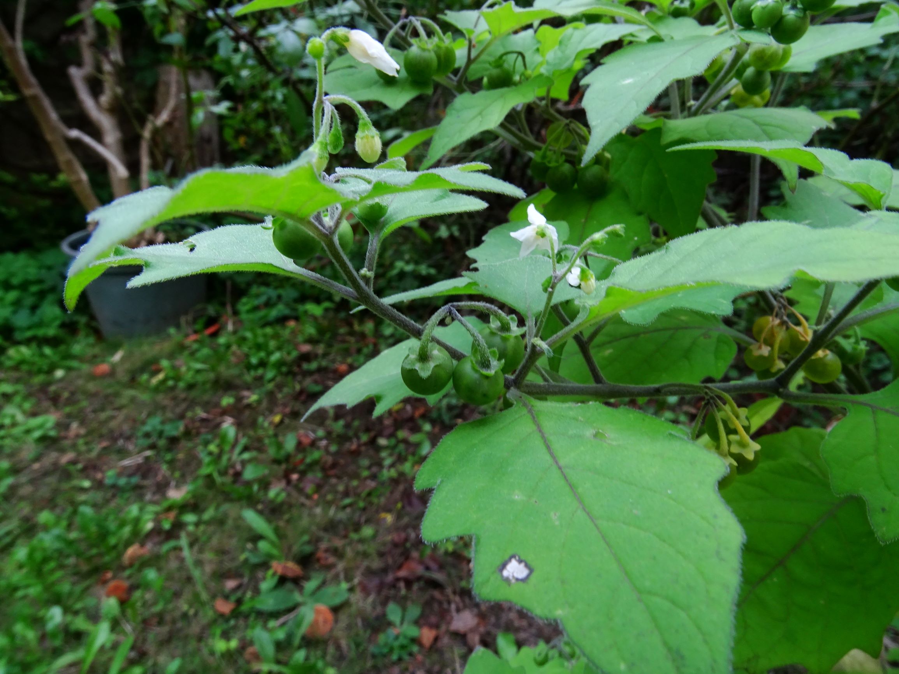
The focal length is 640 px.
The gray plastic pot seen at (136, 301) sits 1.075 metres from the camera.
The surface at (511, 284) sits 0.218 metres from the camera.
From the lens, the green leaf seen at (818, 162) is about 0.178 metres away.
